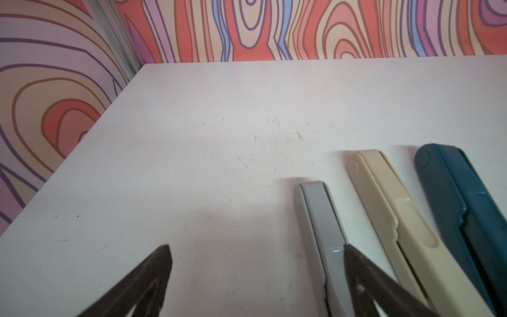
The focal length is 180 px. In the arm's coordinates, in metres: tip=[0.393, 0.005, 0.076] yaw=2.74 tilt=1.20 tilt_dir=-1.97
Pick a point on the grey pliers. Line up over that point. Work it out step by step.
Grey pliers: pixel (320, 219)
Spot straight below the gripper: (255, 280)
Error right in the picture ≈ 0.053 m
Error up in the picture ≈ 0.033 m
Picture right, in the arm's axes = (cos(yaw), sin(yaw)) = (cos(2.74), sin(2.74)) = (-0.920, 0.391)
Picture up, in the arm's axes = (-sin(yaw), cos(yaw)) = (-0.391, -0.920)
Move = error right × picture right + error up × picture up = 0.053 × (-0.920, 0.391) + 0.033 × (-0.391, -0.920) = (-0.062, -0.010) m
Target = tip + move = (0.393, 0.005) + (-0.062, -0.010) = (0.331, -0.005) m
Distance to move = √((-0.062)² + (-0.010)²) = 0.063 m
Already lined up (within 0.02 m)? 0.063 ≥ 0.02, so no
